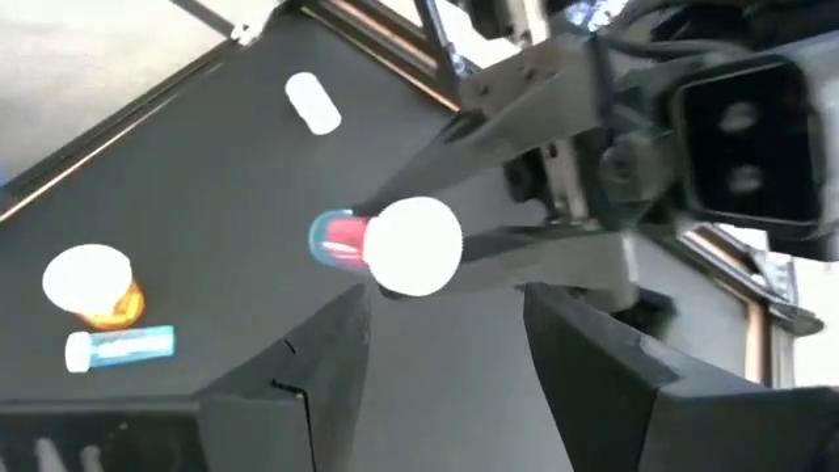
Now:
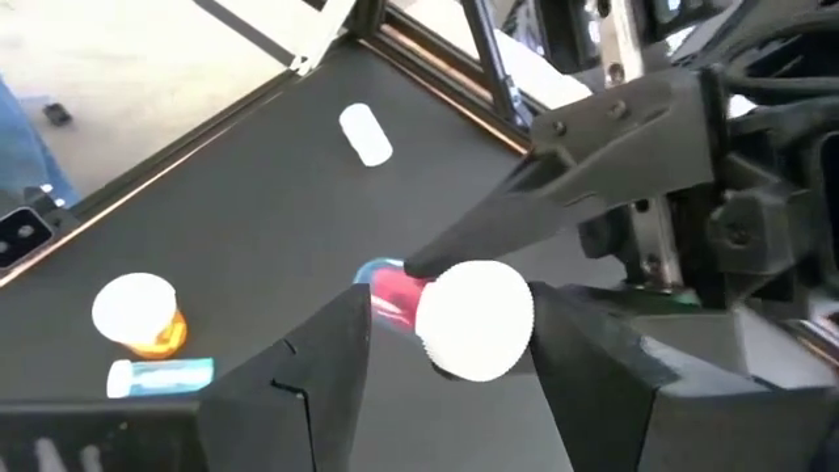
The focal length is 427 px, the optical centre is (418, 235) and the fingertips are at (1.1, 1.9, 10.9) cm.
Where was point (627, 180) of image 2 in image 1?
[534, 128]
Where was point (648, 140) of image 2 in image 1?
[547, 95]
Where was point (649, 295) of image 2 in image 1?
[562, 228]
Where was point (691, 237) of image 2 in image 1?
[590, 176]
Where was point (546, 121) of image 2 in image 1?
[471, 83]
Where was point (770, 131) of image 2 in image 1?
[642, 85]
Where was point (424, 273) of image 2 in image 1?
[369, 212]
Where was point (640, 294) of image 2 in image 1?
[555, 227]
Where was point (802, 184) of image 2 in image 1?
[668, 126]
